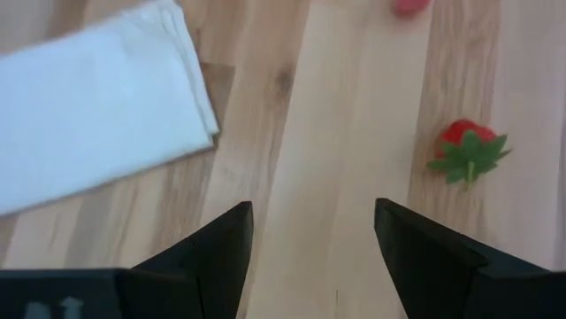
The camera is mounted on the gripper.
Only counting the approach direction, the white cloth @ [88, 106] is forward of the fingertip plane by 0.12 metres.
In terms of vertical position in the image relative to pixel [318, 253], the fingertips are further up.
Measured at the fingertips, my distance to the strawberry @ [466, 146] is 0.11 metres.
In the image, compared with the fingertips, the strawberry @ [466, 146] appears higher.
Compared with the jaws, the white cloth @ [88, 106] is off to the left.
